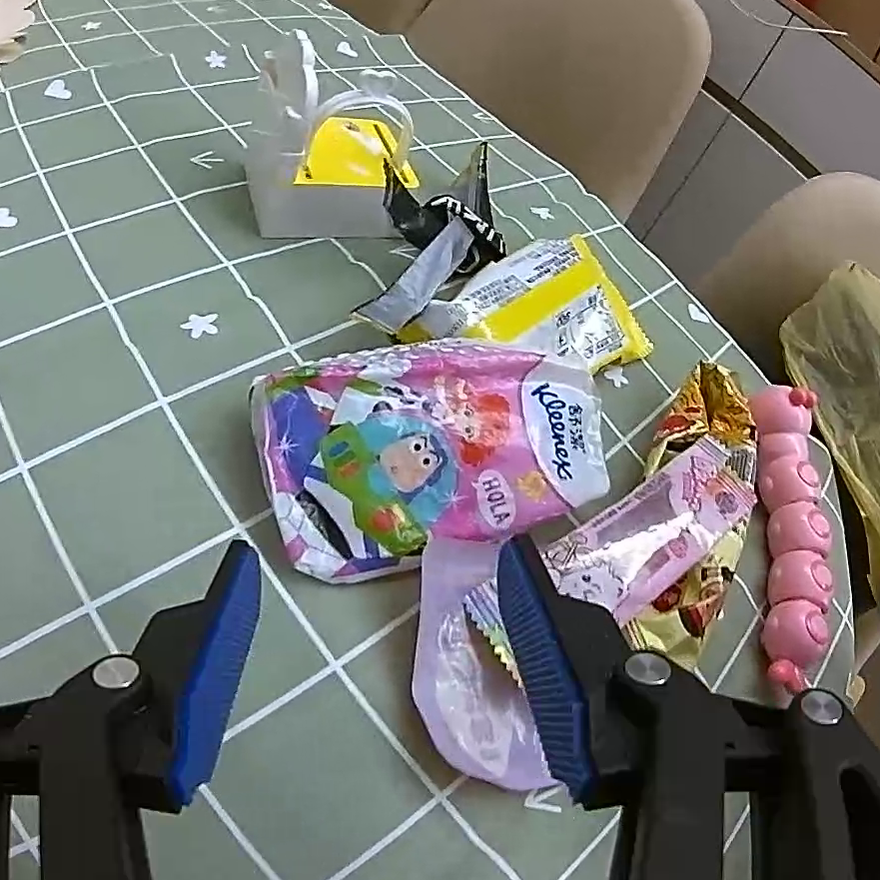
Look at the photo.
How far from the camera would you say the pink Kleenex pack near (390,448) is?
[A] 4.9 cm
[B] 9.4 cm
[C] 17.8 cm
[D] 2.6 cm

C

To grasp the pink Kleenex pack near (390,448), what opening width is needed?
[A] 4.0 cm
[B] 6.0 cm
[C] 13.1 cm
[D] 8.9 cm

B

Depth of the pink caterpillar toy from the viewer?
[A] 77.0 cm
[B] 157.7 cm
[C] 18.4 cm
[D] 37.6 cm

C

